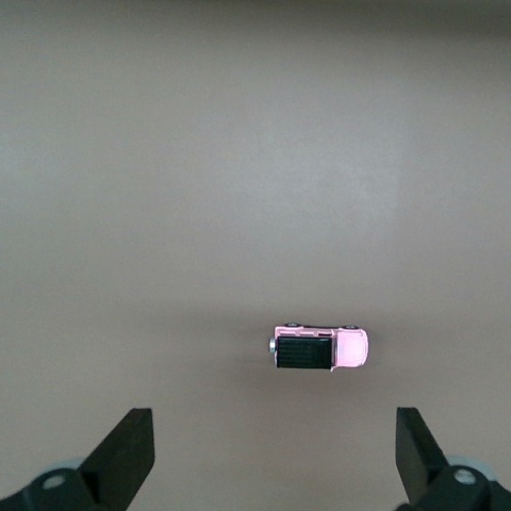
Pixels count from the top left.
* **sideways alignment to the pink jeep toy:** 0.7 cm to the right
* **lens-to-pink jeep toy distance:** 52.6 cm
